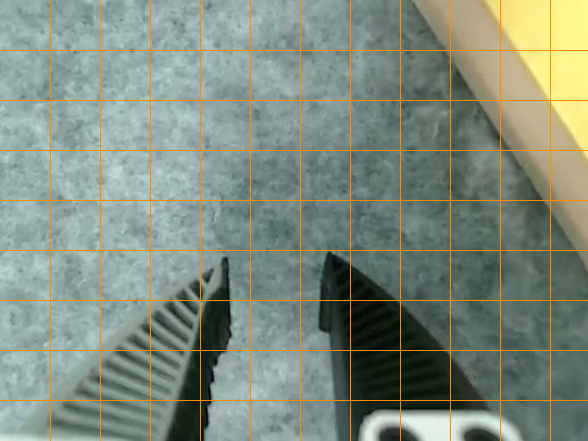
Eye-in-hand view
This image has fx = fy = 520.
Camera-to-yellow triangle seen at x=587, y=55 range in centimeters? 11.2 cm
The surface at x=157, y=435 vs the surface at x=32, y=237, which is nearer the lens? The surface at x=157, y=435
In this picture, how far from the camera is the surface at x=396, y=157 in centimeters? 12.1 cm
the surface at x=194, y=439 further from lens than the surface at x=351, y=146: Nope
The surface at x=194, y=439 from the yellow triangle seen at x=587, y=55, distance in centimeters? 11.1 cm
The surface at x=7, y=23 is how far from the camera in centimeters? 12.2 cm
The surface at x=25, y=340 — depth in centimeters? 13.1 cm
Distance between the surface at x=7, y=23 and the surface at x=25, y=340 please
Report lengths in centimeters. 7.8 cm
